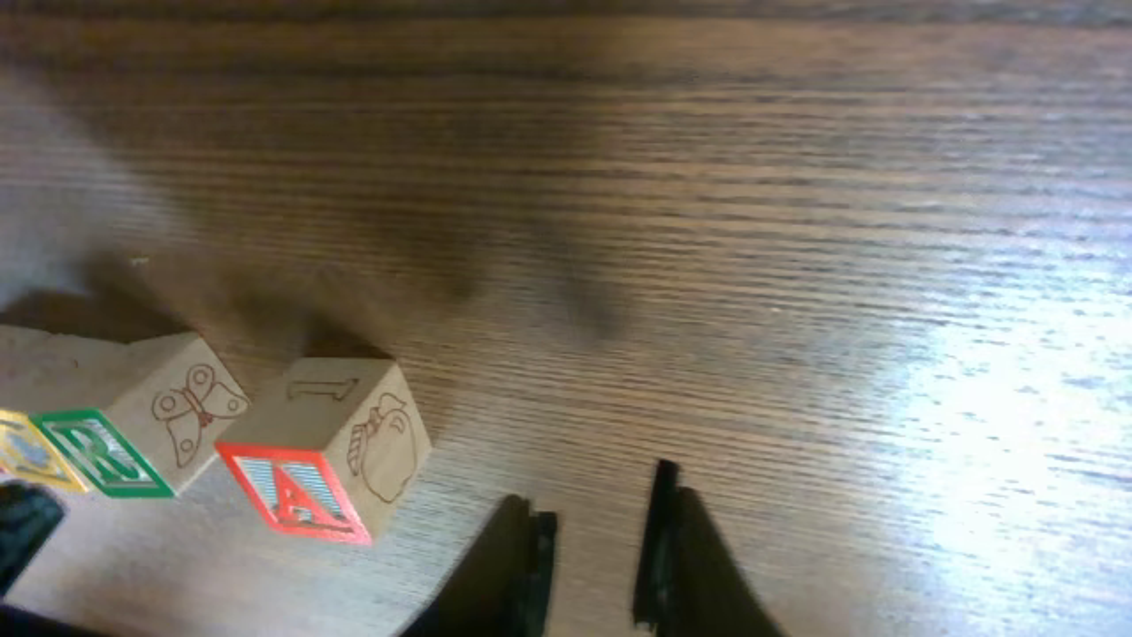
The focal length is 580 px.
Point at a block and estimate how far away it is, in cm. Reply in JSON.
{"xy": [324, 450], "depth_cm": 11.4}
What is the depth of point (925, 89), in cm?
7.8
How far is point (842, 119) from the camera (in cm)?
8.3
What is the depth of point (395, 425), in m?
0.14
